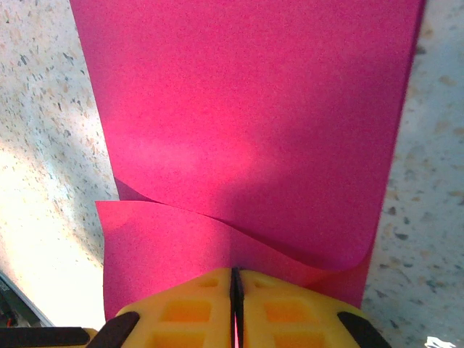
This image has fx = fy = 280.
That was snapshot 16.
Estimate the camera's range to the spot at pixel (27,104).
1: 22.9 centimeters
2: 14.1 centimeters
2
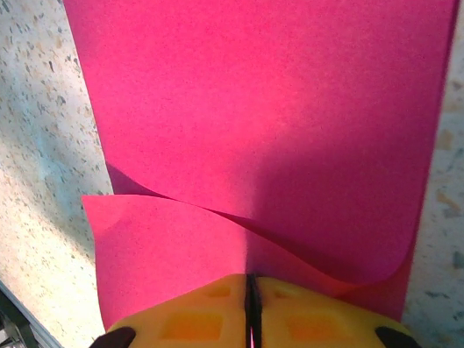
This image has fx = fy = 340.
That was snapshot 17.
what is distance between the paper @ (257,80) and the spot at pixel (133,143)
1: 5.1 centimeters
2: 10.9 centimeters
1
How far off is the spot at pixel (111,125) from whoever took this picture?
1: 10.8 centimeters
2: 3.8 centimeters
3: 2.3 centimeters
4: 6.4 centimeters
1
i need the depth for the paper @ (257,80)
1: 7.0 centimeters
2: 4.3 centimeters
1
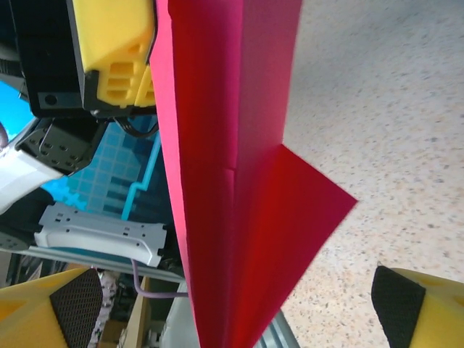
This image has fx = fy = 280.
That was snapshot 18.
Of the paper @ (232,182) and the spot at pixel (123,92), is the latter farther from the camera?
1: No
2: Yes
2
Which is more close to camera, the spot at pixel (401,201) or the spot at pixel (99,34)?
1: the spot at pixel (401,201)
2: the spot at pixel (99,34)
2
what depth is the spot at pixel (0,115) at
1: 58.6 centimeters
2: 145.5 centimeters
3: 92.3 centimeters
1
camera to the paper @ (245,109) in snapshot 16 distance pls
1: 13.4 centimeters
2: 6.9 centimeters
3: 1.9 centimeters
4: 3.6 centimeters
2
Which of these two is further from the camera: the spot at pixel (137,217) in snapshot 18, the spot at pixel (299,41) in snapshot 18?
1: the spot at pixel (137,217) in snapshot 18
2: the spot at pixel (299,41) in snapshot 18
1
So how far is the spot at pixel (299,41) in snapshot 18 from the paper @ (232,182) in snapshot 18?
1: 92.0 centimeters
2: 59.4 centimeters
2
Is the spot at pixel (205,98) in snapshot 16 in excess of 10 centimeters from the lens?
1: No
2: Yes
1
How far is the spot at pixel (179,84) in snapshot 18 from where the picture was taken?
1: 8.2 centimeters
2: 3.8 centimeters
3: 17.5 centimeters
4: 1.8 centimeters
1
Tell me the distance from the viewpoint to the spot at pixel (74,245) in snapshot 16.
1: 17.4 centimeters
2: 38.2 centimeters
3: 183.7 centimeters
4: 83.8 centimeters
1
